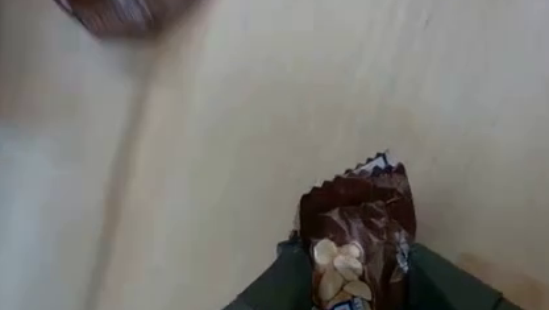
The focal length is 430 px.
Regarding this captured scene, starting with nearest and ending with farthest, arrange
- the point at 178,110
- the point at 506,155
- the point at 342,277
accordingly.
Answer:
the point at 342,277, the point at 506,155, the point at 178,110

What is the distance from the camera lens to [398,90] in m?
0.119

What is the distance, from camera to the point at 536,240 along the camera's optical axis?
0.360ft

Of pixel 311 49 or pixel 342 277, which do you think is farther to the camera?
pixel 311 49

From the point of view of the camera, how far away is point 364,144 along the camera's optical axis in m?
0.121

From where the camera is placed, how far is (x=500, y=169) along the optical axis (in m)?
0.112

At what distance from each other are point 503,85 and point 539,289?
2.27 inches

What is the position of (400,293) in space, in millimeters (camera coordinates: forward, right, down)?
(90, 28, 31)

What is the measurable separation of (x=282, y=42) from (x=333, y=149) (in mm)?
34

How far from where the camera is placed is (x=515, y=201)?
111mm

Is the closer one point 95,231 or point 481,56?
point 481,56

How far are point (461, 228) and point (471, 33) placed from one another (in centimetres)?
5.4

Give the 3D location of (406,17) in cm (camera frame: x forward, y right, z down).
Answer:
(11.9, 3.7, -3.8)

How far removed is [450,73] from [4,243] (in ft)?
0.493

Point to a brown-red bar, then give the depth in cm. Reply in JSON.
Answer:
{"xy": [356, 290], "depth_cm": 8.9}

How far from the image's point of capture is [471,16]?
0.378 feet

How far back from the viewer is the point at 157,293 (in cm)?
13.5

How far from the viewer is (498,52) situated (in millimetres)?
113
